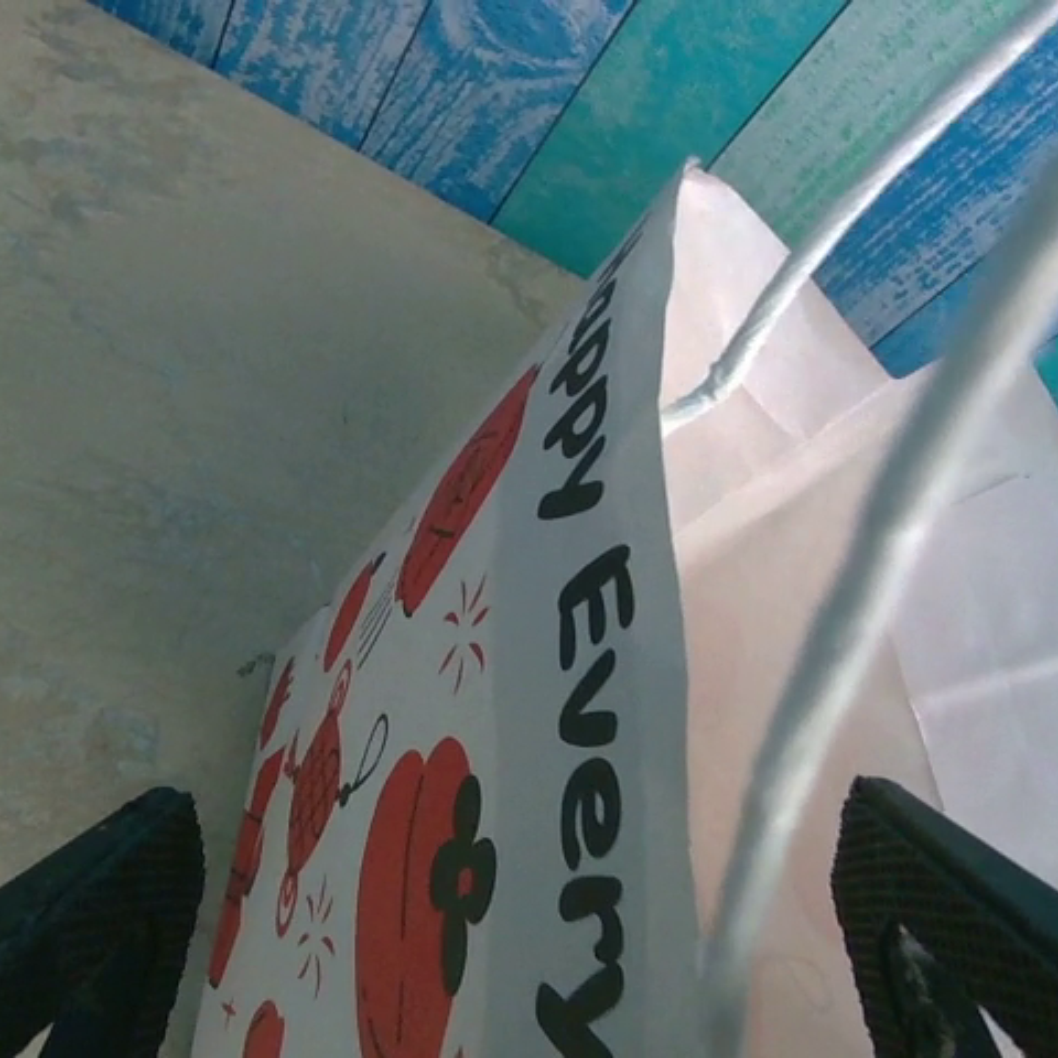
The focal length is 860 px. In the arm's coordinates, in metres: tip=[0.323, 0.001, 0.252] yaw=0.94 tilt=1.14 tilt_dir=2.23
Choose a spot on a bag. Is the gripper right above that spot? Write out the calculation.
Bag: pixel (488, 832)
Spot straight below the gripper: (134, 1010)
Offset right in the image ≈ 0.010 m
Offset up in the image ≈ 0.008 m
Image right, in the arm's axes = (cos(yaw), sin(yaw)) = (cos(0.94), sin(0.94)) = (0.590, 0.808)
Image up, in the arm's axes = (-sin(yaw), cos(yaw)) = (-0.808, 0.590)
Move = offset right × image right + offset up × image up = 0.010 × (0.590, 0.808) + 0.008 × (-0.808, 0.590) = (-0.001, 0.013) m
New position = tip + move = (0.323, 0.001) + (-0.001, 0.013) = (0.322, 0.014) m
Length of the move = √((-0.001)² + 0.013²) = 0.013 m
Lined up (within 0.02 m)? 0.013 < 0.02, so yes
